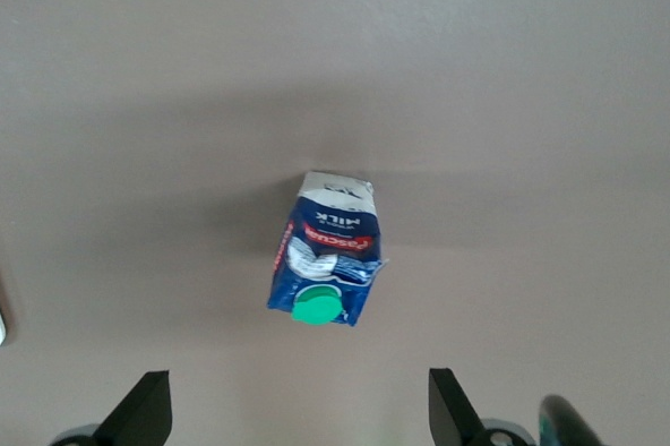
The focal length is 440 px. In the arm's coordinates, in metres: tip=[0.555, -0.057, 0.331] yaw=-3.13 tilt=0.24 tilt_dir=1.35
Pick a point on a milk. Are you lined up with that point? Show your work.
Milk: pixel (326, 264)
Going straight down, the gripper lands at: (331, 178)
Offset right in the image: about 0.003 m
Offset up in the image: about -0.021 m
Image right, in the arm's axes = (cos(yaw), sin(yaw)) = (cos(-3.13), sin(-3.13)) = (-1.000, -0.012)
Image up, in the arm's axes = (-sin(yaw), cos(yaw)) = (0.012, -1.000)
Move = offset right * image right + offset up * image up = 0.003 * (-1.000, -0.012) + (-0.021) * (0.012, -1.000) = (-0.003, 0.021) m
Target = tip + move = (0.555, -0.057) + (-0.003, 0.021) = (0.552, -0.036) m
Distance to move = sqrt((-0.003)^2 + 0.021^2) = 0.021 m
Lined up (within 0.02 m)? 0.021 >= 0.02, so no
